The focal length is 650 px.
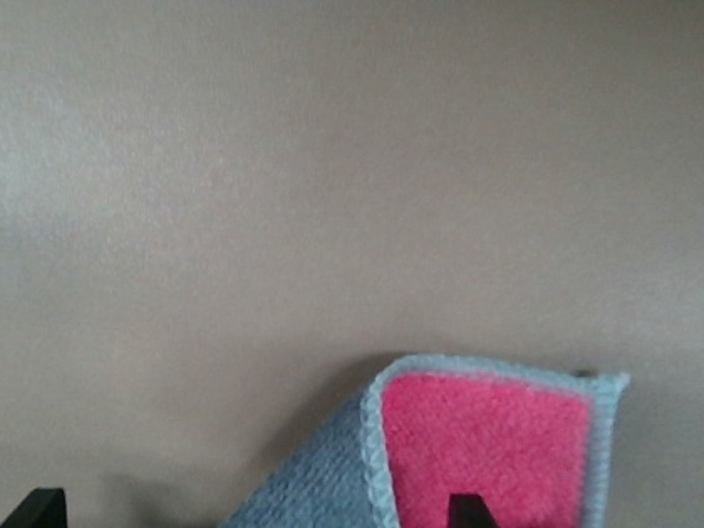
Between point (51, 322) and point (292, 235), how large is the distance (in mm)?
68

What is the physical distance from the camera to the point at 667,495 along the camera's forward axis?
175 mm

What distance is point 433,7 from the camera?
177mm

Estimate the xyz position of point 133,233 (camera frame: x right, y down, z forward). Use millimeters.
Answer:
(-58, -8, 169)

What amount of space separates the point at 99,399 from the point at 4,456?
0.03 m

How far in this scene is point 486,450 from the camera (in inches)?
6.76

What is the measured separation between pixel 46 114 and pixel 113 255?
4.2 cm

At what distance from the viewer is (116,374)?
0.549ft

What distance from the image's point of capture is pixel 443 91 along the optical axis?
6.93 inches

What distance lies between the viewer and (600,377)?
175mm

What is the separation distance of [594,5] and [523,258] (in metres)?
0.07

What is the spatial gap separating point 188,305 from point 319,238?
0.128 ft

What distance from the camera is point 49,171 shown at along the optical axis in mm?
168

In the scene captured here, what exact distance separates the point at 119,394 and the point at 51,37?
9.8cm

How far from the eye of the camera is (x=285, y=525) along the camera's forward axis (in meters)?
0.15

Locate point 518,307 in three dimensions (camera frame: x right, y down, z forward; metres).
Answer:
(0.044, 0.012, 0.175)

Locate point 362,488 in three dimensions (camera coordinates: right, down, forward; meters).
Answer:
(0.002, 0.053, 0.151)

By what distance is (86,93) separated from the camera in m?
0.17
